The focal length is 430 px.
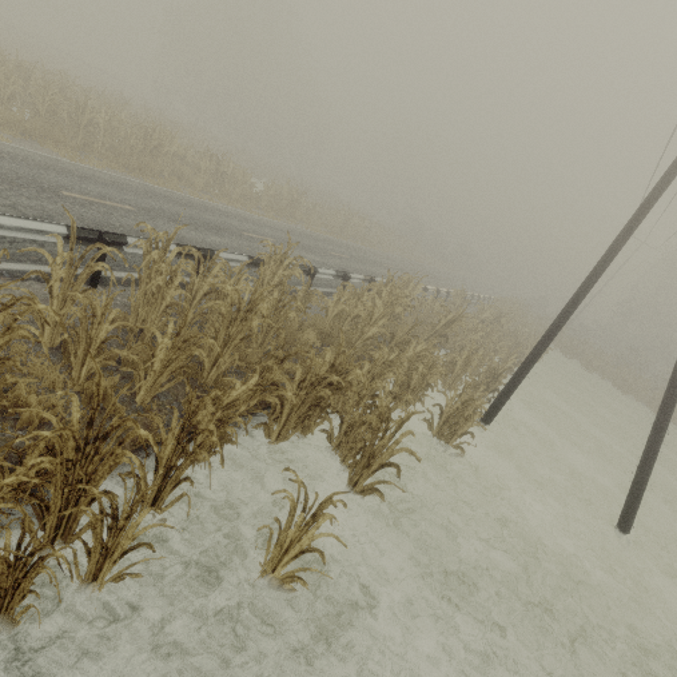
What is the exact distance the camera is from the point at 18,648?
3260 millimetres

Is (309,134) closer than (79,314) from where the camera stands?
No

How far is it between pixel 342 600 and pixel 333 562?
0.48 m

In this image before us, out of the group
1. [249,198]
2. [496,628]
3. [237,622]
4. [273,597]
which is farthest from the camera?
[249,198]

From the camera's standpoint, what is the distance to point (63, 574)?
3.83 m

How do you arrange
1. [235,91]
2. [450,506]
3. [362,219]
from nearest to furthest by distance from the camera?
[450,506]
[362,219]
[235,91]

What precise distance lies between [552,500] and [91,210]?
12694 mm

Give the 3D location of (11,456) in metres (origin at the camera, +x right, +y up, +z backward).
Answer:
(-3.05, -1.10, -4.13)

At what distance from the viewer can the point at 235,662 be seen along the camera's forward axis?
12.6 feet

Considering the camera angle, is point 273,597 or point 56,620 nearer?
point 56,620

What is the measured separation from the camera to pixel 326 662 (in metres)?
4.19

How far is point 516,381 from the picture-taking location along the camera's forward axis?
1069 centimetres

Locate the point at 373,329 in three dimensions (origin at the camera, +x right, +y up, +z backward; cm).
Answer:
(79, 20, -951)

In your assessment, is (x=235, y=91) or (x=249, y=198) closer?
(x=249, y=198)

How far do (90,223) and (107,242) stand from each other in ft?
9.13

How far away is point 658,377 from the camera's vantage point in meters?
34.6

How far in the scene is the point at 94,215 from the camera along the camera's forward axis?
9.75m

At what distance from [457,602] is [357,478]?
7.17 ft

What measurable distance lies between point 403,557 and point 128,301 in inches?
240

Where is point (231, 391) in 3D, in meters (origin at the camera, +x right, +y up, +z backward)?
(-1.30, -0.66, -5.30)

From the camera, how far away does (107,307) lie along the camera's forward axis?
4831 mm

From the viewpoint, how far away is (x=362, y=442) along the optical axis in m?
6.49
